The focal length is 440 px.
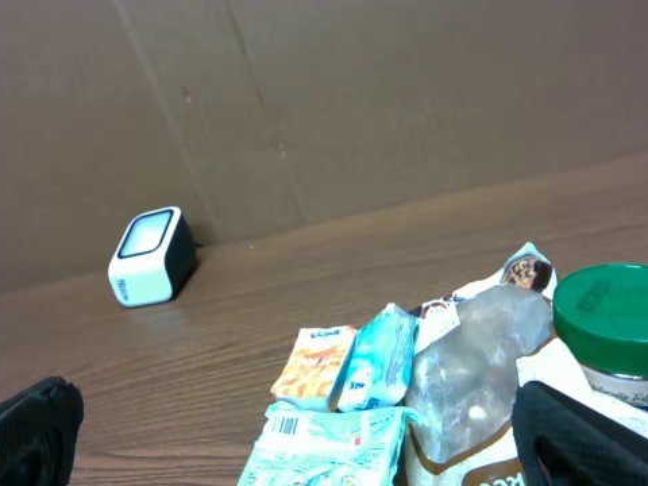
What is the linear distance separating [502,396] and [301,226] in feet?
1.445

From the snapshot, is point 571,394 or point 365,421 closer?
point 571,394

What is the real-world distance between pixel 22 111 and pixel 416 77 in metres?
0.575

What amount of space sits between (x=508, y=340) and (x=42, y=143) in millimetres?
704

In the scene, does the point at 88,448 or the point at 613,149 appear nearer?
the point at 88,448

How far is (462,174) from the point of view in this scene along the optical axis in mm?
588

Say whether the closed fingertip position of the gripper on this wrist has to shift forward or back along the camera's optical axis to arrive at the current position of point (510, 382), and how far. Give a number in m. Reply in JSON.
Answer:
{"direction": "forward", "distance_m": 0.157}

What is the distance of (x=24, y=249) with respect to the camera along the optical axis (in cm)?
76.4

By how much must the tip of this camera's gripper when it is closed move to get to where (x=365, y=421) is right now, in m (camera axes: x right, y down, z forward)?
(0.030, 0.079, 0.185)

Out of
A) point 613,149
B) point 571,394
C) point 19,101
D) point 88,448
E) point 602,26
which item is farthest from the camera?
point 19,101

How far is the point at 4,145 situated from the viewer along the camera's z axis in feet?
2.189

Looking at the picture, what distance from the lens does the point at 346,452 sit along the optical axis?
10.44 inches

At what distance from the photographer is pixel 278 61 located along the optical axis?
55.0 centimetres

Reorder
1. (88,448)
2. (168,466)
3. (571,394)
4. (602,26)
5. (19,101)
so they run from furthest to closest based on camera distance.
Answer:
1. (19,101)
2. (602,26)
3. (88,448)
4. (168,466)
5. (571,394)

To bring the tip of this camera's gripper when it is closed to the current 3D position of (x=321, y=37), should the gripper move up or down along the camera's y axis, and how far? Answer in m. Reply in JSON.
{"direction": "up", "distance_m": 0.285}

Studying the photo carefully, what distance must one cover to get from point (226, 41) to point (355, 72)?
16.9cm

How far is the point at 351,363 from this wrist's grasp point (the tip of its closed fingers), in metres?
0.236

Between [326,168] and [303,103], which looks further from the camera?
[326,168]

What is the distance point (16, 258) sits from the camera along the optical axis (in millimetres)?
777

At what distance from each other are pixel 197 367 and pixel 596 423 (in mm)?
399

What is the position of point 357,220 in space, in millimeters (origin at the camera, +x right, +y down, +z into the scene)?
(45, -31, 615)

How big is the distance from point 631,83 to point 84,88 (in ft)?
2.287

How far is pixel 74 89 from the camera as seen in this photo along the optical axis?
1.989 feet

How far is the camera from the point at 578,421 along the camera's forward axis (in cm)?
7.7

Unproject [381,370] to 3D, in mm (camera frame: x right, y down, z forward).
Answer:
(39, 87, 300)

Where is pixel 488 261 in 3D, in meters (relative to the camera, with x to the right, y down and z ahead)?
(0.162, 0.018, 0.440)

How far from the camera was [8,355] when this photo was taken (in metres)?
0.565
